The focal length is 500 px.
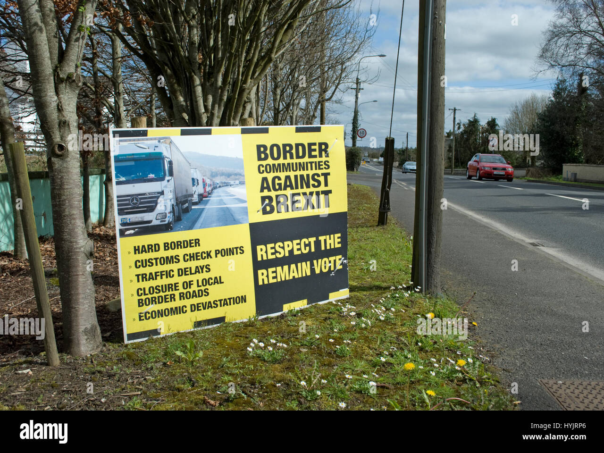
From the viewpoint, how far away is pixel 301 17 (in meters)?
8.93

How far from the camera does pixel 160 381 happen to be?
3.55m

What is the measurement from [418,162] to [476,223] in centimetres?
621

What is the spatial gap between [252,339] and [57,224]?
183 cm

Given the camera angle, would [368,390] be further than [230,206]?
No

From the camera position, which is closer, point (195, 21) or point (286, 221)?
point (286, 221)

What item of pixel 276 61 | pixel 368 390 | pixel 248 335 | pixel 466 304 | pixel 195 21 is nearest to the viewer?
pixel 368 390

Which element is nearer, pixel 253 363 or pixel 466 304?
pixel 253 363

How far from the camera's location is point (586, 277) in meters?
6.65

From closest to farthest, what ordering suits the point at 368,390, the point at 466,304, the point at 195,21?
the point at 368,390, the point at 466,304, the point at 195,21

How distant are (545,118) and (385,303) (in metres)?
41.6

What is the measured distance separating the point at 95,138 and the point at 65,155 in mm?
7239

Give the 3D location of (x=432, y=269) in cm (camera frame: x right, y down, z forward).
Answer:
(150, 49, 566)

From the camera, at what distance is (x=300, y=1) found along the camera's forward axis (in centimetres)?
762

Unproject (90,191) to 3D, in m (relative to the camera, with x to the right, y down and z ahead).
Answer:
(-5.98, -1.00, 14.06)

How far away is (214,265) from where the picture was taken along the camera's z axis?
4638 millimetres

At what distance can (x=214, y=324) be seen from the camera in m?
4.65

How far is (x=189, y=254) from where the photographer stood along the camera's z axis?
4.48 m

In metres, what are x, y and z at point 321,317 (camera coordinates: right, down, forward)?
(0.20, 0.92, 4.97)

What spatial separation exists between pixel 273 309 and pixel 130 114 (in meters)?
11.0

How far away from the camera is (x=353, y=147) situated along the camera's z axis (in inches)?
1857

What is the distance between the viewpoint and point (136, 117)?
175 inches

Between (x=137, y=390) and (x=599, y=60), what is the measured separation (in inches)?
1532
